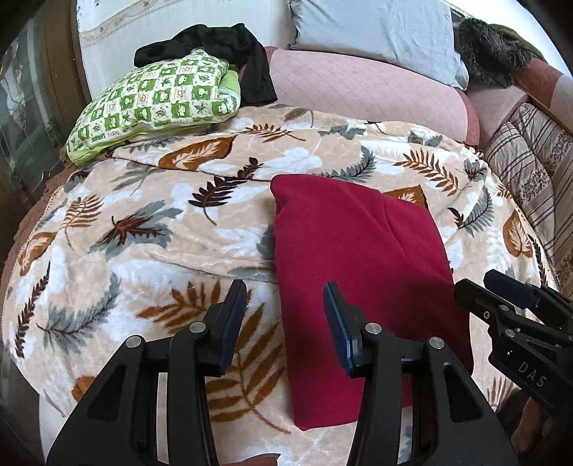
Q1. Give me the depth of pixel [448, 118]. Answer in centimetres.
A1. roughly 45.9 centimetres

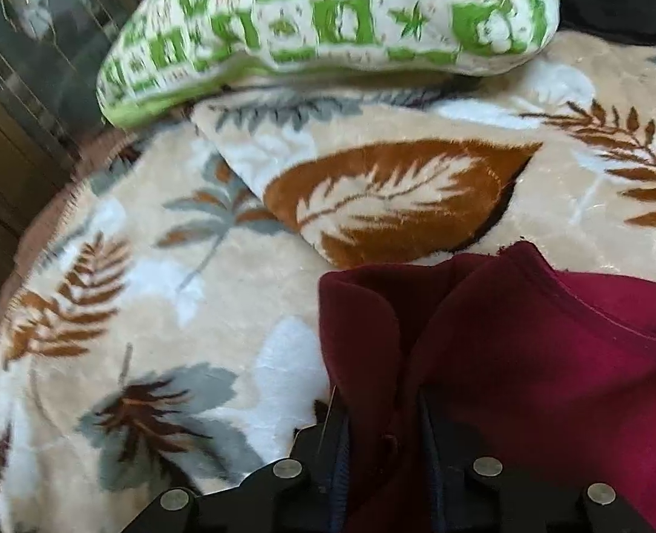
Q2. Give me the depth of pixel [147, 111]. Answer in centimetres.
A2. roughly 37.4 centimetres

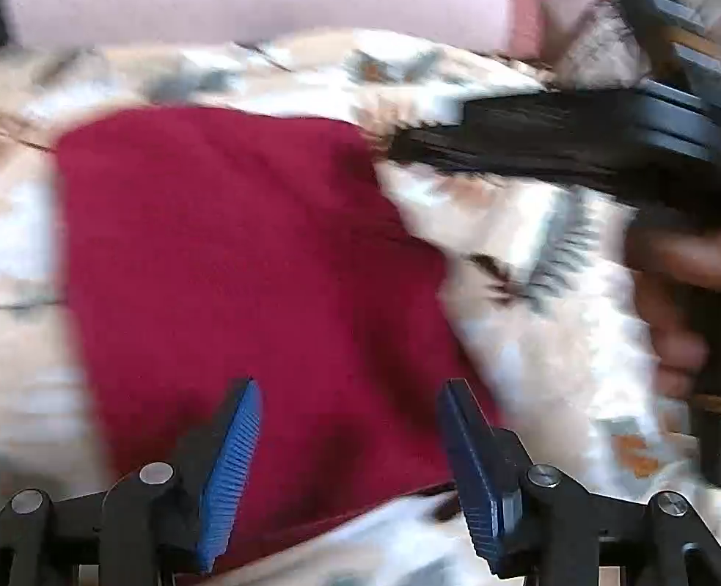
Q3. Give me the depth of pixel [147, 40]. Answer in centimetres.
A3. roughly 36.5 centimetres

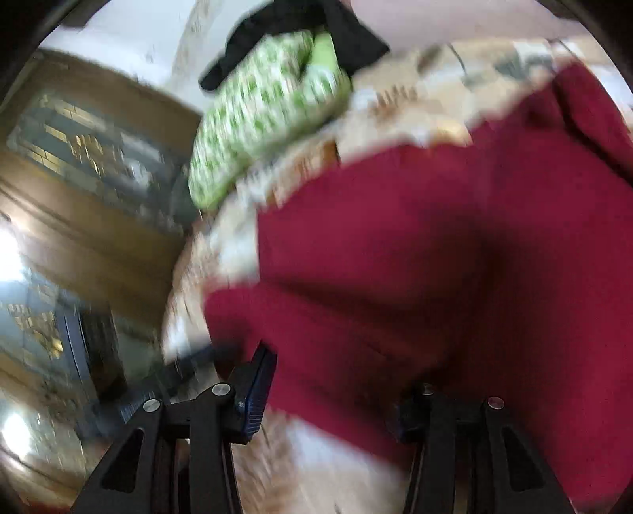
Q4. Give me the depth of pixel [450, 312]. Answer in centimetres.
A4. roughly 12.7 centimetres

